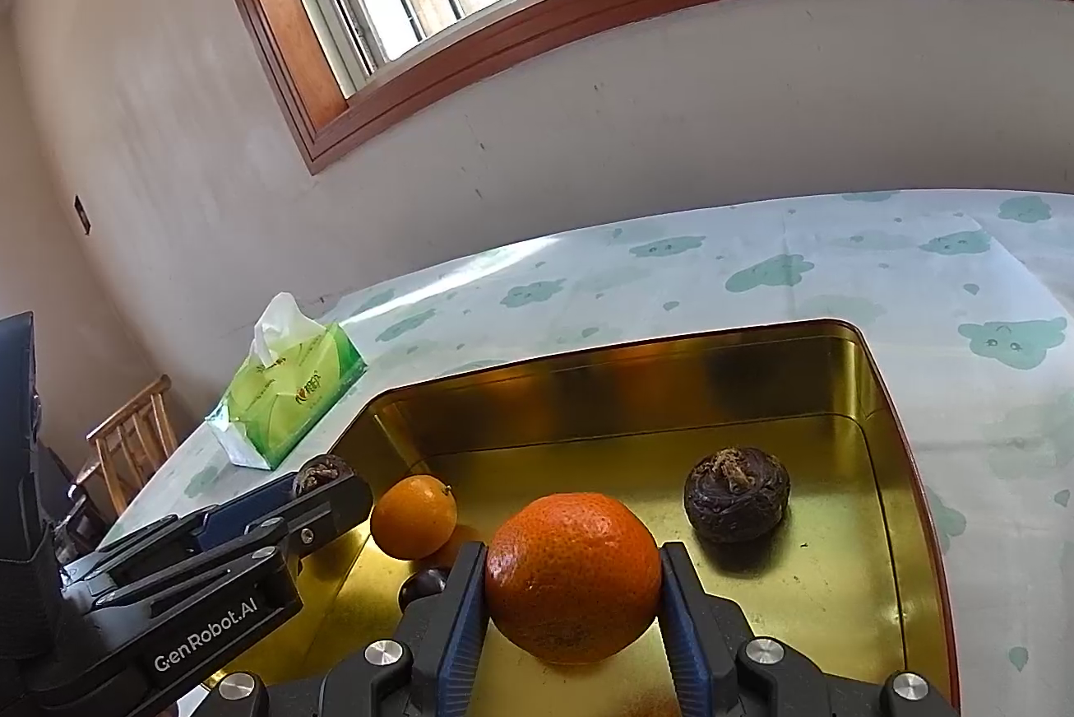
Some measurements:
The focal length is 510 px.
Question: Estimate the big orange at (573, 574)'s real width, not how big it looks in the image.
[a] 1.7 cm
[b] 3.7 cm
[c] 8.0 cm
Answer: [b]

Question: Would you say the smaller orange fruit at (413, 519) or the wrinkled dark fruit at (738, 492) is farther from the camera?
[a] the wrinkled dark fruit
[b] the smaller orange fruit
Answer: [b]

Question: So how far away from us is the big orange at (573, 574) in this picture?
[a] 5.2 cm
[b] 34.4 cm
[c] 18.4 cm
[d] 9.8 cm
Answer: [d]

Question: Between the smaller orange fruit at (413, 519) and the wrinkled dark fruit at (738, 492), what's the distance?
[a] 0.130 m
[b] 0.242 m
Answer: [a]

